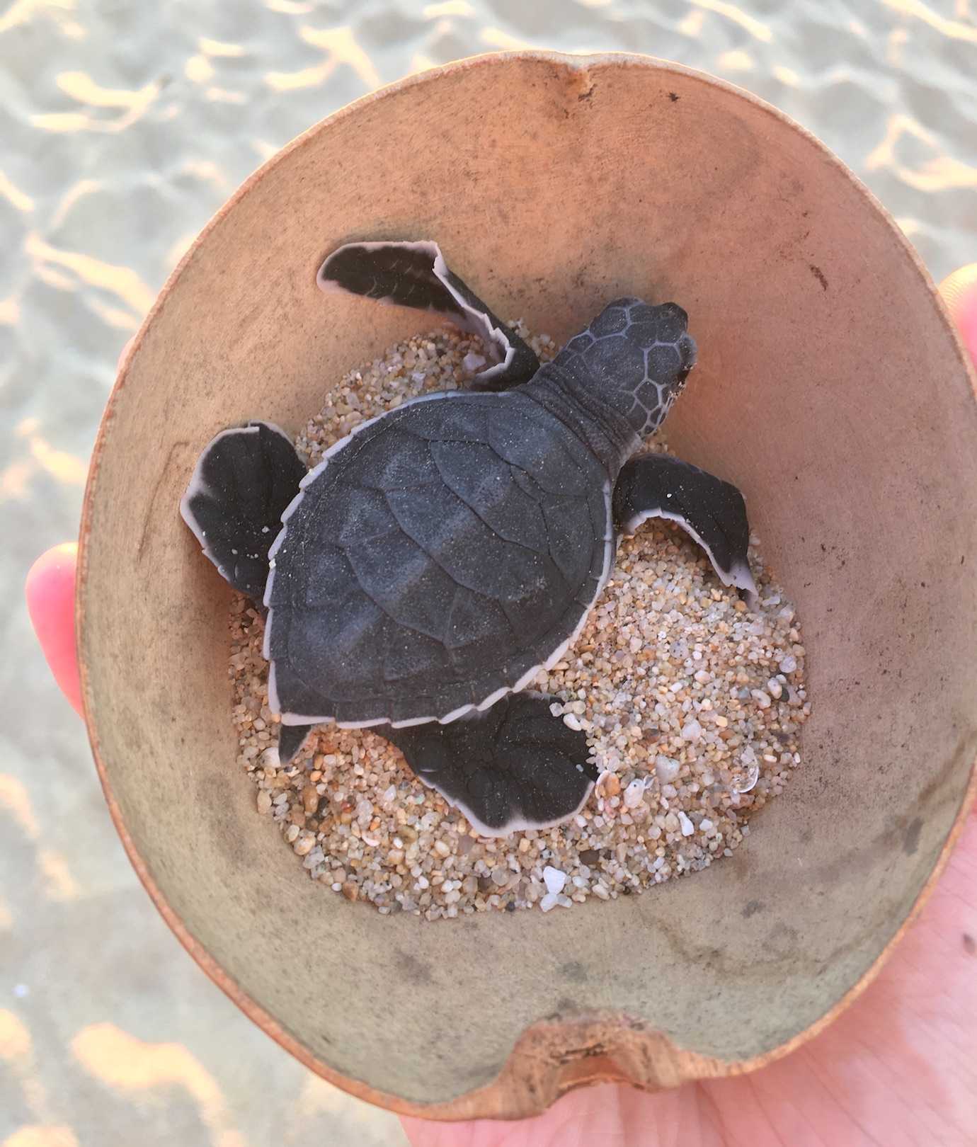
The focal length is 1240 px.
Estimate depth: the turtle hatchling @ 460,540. approximately 140 mm
